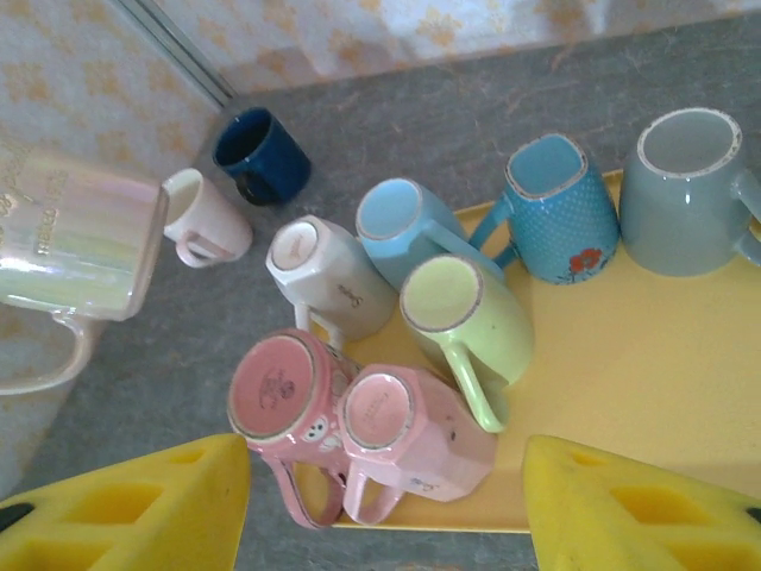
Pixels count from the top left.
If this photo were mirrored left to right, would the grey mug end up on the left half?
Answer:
yes
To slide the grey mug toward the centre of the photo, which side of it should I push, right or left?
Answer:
right
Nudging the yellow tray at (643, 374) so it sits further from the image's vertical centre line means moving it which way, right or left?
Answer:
right
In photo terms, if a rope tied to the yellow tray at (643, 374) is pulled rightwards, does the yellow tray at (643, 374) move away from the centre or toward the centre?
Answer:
away from the centre
